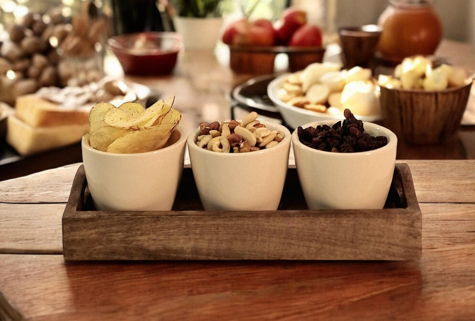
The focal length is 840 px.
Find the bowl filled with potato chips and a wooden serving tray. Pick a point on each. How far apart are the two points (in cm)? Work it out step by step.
Bowl filled with potato chips: at (134, 156), depth ≈ 73.3 cm
Wooden serving tray: at (245, 230), depth ≈ 72.7 cm
Difference across the image ≈ 11.6 cm
Depth difference = 73.3 − 72.7 = 0.6 cm
Distance = √(difference across the image² + depth difference²) = √(11.6² + 0.6²) = 11.6 cm
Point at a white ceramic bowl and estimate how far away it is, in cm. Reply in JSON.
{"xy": [300, 112], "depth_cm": 115.4}
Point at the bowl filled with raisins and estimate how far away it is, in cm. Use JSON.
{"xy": [344, 163], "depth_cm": 72.6}
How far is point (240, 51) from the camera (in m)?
1.677
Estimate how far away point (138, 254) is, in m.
0.735
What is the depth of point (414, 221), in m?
0.718
